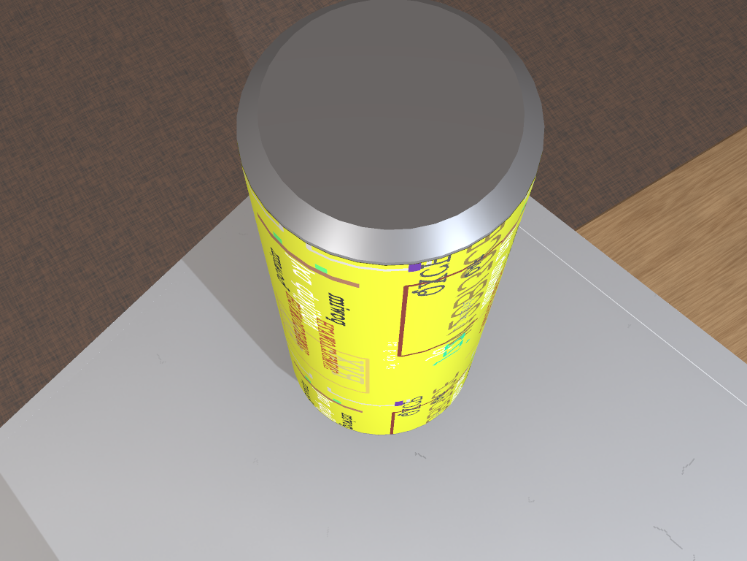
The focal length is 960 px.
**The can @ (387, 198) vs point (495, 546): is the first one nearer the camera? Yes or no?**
Yes.

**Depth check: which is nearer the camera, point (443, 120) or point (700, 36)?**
Point (443, 120).

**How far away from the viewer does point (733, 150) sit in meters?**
0.848 m.

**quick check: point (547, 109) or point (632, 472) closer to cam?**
Point (632, 472).

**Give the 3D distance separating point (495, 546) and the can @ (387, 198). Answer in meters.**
0.143 m.

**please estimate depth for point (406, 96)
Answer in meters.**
0.162 m.

